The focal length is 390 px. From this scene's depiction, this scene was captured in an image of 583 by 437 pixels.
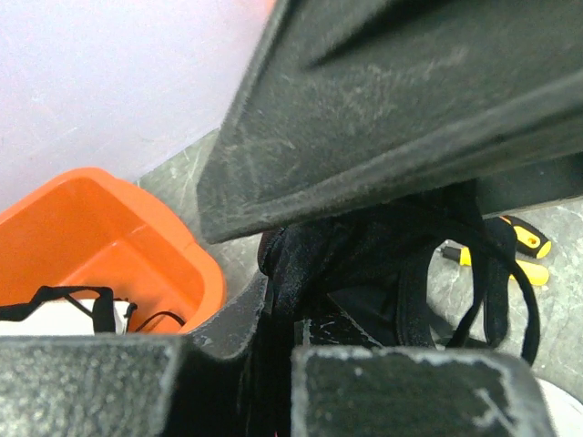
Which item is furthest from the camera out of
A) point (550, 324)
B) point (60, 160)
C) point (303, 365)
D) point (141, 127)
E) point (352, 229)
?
point (141, 127)

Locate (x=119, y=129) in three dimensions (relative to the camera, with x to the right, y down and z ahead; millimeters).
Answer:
(-230, -119, 539)

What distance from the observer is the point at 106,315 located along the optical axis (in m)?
0.384

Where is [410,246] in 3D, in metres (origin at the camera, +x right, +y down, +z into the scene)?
(0.033, 0.008, 0.109)

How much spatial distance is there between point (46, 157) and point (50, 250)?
122 mm

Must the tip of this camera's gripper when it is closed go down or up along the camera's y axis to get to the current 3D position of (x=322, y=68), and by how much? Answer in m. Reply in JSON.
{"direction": "up", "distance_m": 0.039}

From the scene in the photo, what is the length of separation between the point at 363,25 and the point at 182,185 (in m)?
0.541

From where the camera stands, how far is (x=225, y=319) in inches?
3.48

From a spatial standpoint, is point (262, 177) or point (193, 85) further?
point (193, 85)

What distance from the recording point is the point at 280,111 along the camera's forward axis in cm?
5.9

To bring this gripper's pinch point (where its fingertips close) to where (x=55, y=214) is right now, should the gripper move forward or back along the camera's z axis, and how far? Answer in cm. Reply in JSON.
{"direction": "forward", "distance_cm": 30.1}

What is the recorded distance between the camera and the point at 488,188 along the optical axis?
120mm

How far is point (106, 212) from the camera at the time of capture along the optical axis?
0.473 m

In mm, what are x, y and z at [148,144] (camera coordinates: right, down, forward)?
(-206, -107, 575)

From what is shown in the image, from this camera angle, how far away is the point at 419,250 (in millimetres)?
111

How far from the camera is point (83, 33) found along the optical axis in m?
0.453

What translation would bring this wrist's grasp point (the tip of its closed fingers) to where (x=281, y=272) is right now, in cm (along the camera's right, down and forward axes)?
(-0.4, -0.4, -4.2)

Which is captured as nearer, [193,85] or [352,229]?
[352,229]

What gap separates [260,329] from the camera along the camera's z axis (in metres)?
0.082

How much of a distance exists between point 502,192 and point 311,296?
0.068m

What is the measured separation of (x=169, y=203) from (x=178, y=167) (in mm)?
70

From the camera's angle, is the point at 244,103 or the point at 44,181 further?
the point at 44,181

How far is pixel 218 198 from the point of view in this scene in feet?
0.224

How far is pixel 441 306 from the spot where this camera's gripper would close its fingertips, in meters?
0.285

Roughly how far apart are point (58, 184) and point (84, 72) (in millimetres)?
140

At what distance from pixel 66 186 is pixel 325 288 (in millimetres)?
430

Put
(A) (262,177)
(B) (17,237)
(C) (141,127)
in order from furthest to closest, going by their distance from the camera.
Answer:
(C) (141,127), (B) (17,237), (A) (262,177)
